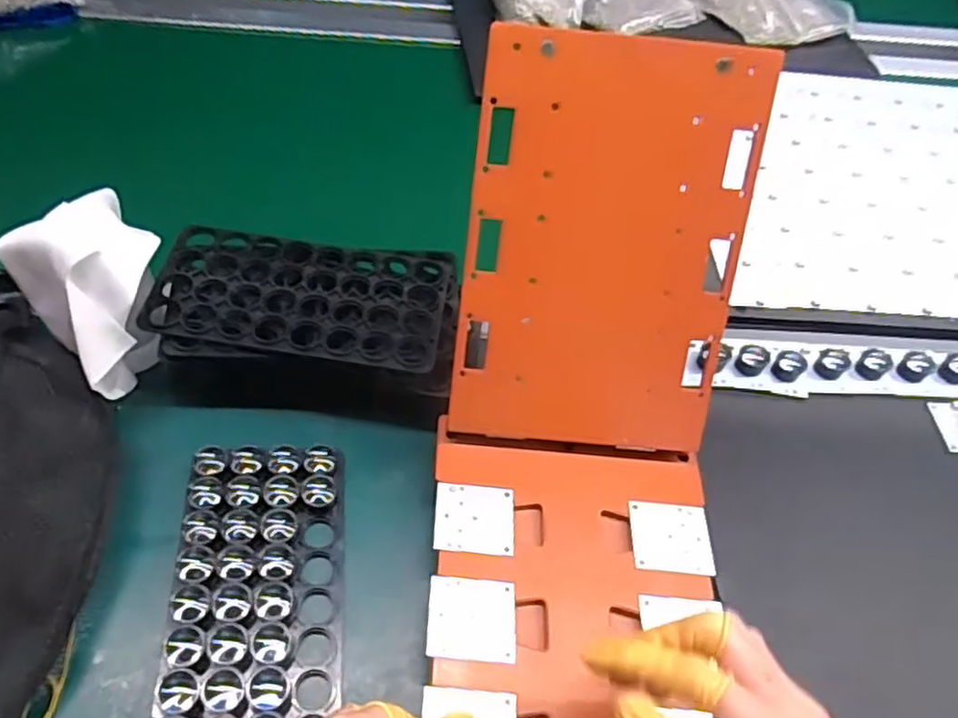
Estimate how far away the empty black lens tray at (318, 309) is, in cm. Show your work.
Edges: (152, 285), (455, 328)
Physical span ≈ 20.9 cm
Span in the image = √((455 - 152)² + (328 - 285)²) = 306 px
Focal length ≈ 680 px
Distance from the camera = focal length · physical span / span in the image = 680 · 20.9 / 306 = 46.4 cm
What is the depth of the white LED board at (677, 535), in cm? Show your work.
Edges: (630, 539), (710, 539)
Physical span ≈ 4.8 cm
Span in the image = 710 - 630 = 80 px
Distance from the camera = focal length · physical span / span in the image = 680 · 4.8 / 80 = 40.8 cm
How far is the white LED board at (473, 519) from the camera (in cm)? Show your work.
Edges: (434, 519), (513, 519)
Physical span ≈ 4.8 cm
Span in the image = 513 - 434 = 79 px
Distance from the camera = focal length · physical span / span in the image = 680 · 4.8 / 79 = 41.3 cm
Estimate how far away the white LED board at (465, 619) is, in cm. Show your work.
Edges: (427, 620), (515, 620)
Physical span ≈ 4.9 cm
Span in the image = 515 - 427 = 88 px
Distance from the camera = focal length · physical span / span in the image = 680 · 4.9 / 88 = 37.9 cm
